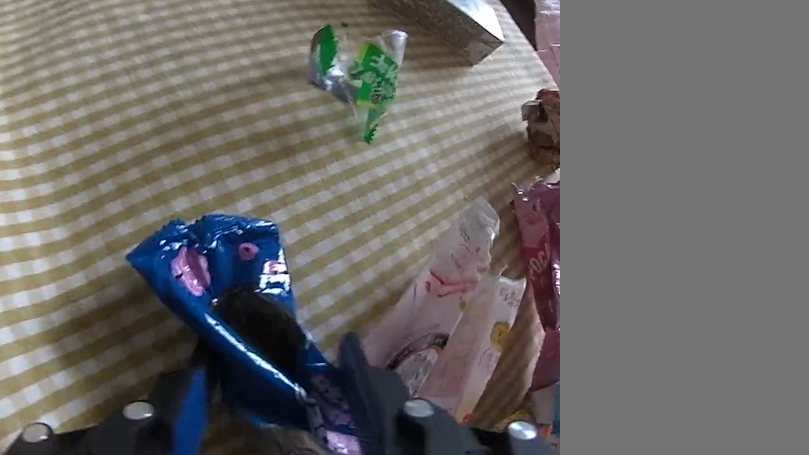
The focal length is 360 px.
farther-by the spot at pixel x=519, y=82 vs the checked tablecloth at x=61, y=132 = 6 in.
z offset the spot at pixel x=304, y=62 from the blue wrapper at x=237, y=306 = 3 in.
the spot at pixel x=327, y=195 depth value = 6 in.
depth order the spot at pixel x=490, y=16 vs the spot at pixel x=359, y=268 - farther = The spot at pixel x=490, y=16.
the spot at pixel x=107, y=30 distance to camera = 6 in.
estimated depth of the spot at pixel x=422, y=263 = 7 in.
